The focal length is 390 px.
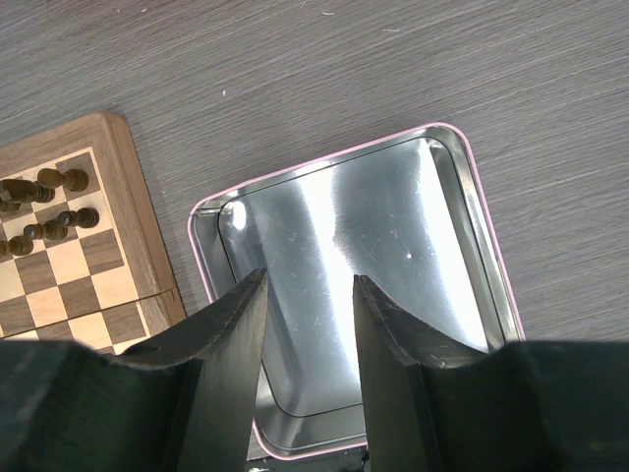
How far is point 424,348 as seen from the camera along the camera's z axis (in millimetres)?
78

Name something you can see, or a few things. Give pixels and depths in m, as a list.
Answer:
- shiny silver rectangular metal tray (403, 226): 0.282 m

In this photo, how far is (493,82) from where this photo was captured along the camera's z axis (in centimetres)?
26.7

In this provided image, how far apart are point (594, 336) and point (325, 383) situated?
0.197 meters

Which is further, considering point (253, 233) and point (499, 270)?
point (253, 233)

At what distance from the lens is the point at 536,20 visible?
10.24 inches

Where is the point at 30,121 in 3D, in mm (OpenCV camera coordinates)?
(-238, -95, 317)

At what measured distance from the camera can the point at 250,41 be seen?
28.8cm

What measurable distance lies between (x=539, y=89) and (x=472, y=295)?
0.494 feet

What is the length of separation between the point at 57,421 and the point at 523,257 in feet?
0.967

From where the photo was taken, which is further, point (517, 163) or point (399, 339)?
point (517, 163)

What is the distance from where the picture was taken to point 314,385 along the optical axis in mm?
301

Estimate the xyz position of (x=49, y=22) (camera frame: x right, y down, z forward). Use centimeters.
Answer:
(-21.5, -17.2, 30.8)

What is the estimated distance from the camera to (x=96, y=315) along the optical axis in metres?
0.296

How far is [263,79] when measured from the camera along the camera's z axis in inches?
11.36

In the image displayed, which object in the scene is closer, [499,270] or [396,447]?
[396,447]

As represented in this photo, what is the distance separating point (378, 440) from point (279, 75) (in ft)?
0.857

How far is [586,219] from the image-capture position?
0.872 ft
